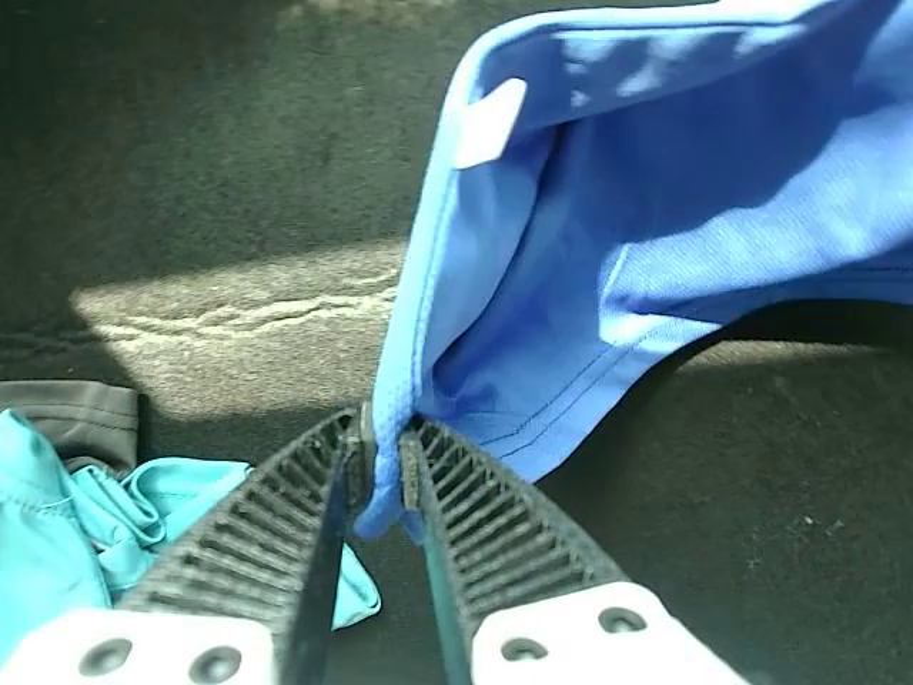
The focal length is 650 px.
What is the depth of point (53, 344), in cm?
29.4
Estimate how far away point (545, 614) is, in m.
0.078
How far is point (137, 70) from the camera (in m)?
0.290
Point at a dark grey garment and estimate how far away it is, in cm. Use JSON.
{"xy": [72, 406], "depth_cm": 28.9}
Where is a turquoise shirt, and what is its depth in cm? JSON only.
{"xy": [57, 521], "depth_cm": 26.6}
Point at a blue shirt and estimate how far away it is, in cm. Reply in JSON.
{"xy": [642, 241], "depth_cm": 21.5}
